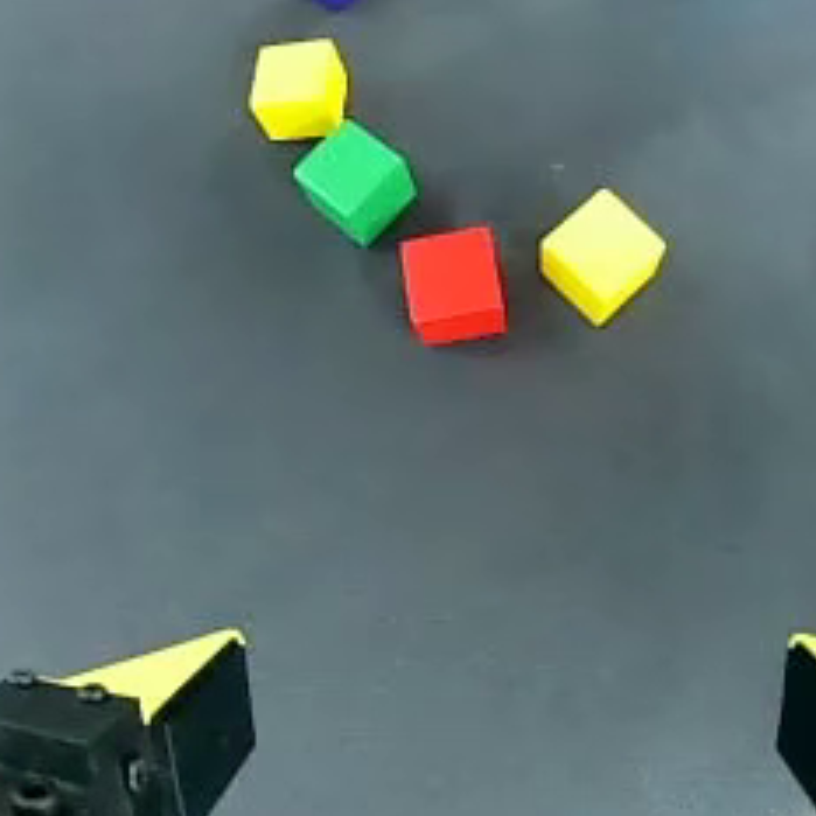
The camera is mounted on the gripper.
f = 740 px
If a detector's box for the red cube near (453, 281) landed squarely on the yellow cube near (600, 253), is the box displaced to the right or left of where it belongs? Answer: right
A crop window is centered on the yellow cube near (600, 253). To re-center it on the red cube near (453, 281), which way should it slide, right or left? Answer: left
